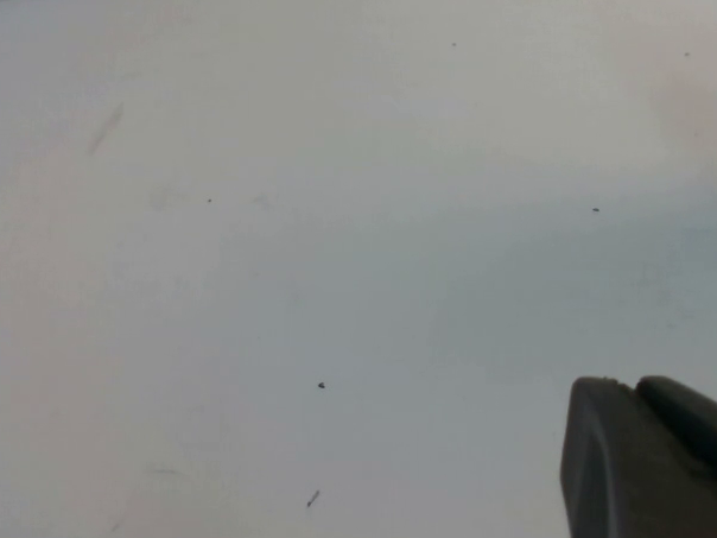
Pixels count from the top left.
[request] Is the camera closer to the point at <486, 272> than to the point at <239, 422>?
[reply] Nope
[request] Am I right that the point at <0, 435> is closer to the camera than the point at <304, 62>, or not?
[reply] Yep
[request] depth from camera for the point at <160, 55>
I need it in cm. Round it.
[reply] 51 centimetres
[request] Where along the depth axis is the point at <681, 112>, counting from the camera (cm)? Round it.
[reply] 44 centimetres
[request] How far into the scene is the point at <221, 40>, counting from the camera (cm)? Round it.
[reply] 53 centimetres
